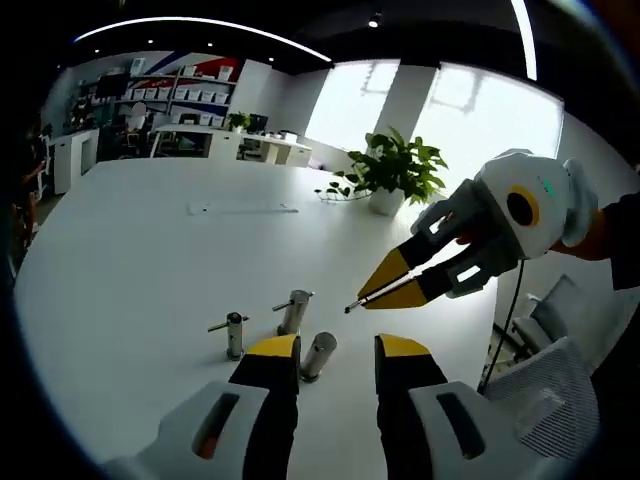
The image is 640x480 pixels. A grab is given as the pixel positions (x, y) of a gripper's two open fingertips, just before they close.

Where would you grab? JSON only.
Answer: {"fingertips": [[220, 318], [254, 357]]}

